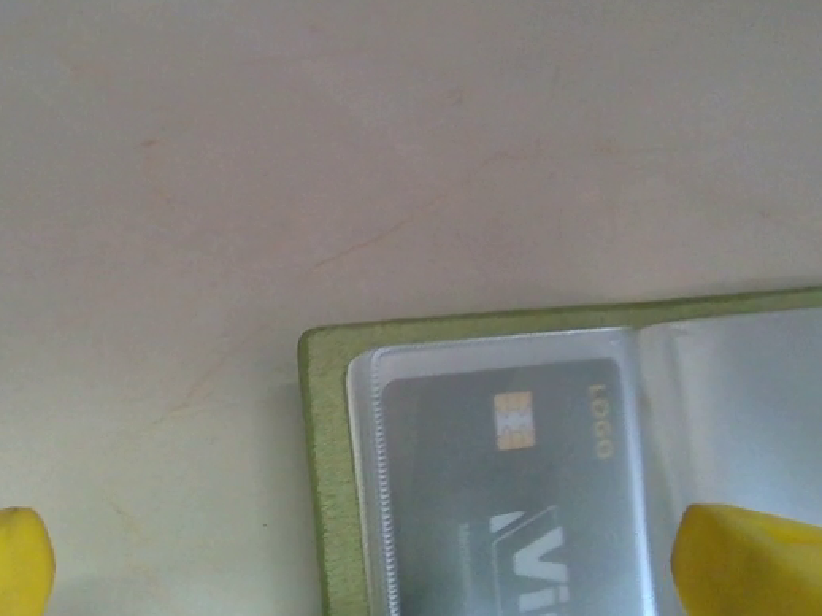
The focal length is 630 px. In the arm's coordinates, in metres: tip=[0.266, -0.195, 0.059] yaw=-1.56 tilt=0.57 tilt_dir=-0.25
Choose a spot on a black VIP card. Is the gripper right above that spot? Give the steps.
Black VIP card: at (519, 542)
Going straight down, the gripper lands at: (340, 508)
Offset right in the image ≈ 0.035 m
Offset up in the image ≈ -0.007 m
Image right, in the arm's axes = (cos(yaw), sin(yaw)) = (cos(-1.56), sin(-1.56)) = (0.011, -1.000)
Image up, in the arm's axes = (-sin(yaw), cos(yaw)) = (1.000, 0.011)
Move = offset right × image right + offset up × image up = 0.035 × (0.011, -1.000) + (-0.007) × (1.000, 0.011) = (-0.007, -0.035) m
New position = tip + move = (0.266, -0.195) + (-0.007, -0.035) = (0.259, -0.230) m
Length of the move = √((-0.007)² + (-0.035)²) = 0.036 m
Lined up (within 0.02 m)? 0.036 ≥ 0.02, so no
